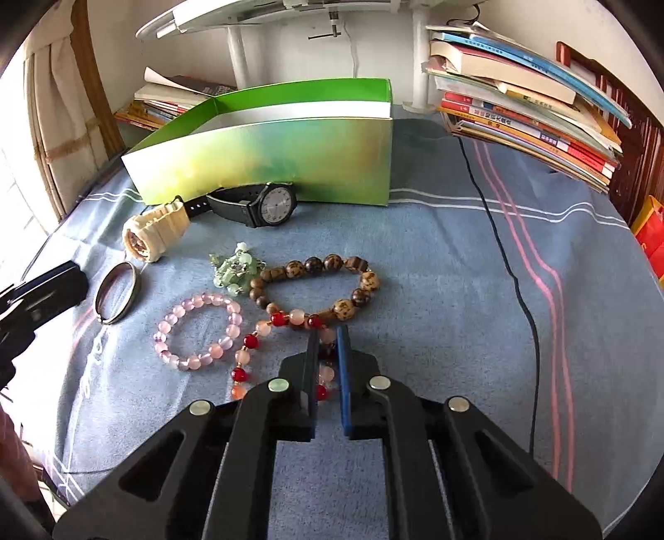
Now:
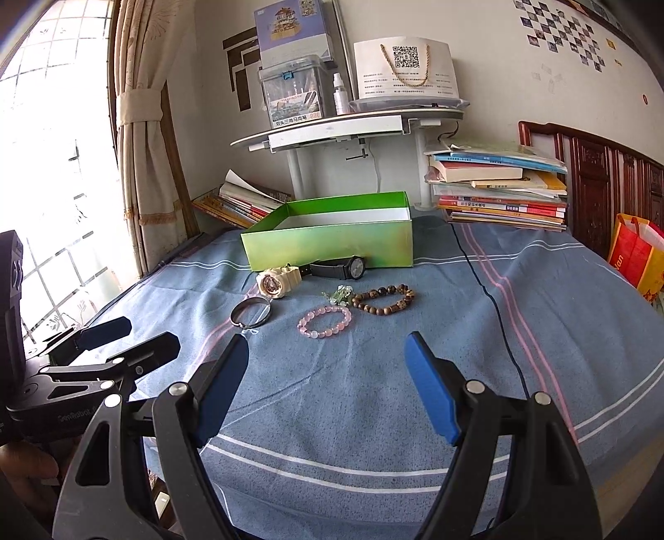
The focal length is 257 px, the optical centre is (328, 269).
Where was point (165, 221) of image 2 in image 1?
[78, 148]
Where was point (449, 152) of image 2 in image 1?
[469, 32]
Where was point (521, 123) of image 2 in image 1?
[560, 45]
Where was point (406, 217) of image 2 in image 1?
[384, 115]
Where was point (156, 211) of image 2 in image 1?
[65, 140]
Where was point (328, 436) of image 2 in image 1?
out of view
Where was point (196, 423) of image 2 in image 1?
on the gripper
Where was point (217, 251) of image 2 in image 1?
hidden
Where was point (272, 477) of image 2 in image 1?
out of view
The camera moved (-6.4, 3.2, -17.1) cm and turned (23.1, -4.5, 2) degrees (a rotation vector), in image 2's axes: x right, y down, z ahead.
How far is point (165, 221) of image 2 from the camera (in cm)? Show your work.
Match in image 1: (78, 148)
Lens distortion: too large to triangulate
Depth by eye ≈ 55.2 cm
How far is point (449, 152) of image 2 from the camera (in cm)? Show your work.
Match in image 1: (469, 32)
Lens distortion: too large to triangulate
Depth by eye ≈ 40.7 cm
